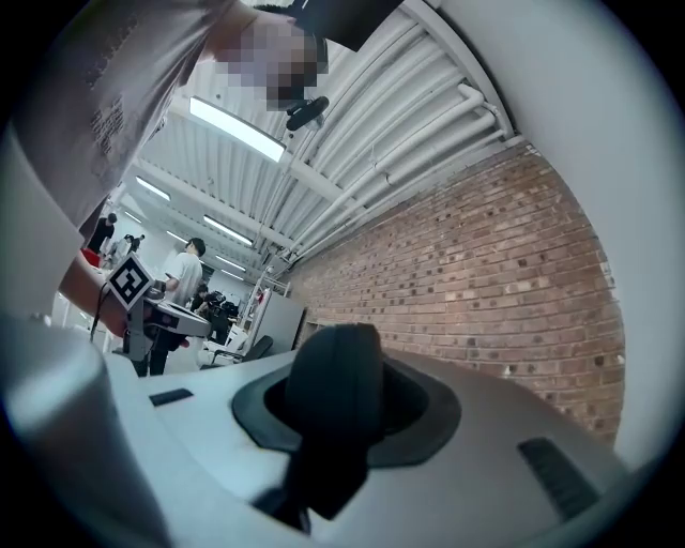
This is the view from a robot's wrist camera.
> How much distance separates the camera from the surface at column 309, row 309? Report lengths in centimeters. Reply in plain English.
Approximately 217.8 centimeters.
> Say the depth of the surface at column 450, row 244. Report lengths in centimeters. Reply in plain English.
It's roughly 93.2 centimeters from the lens.
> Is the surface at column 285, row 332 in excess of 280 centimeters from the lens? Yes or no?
No.
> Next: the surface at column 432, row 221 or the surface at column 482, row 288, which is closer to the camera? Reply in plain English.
The nearer one is the surface at column 482, row 288.
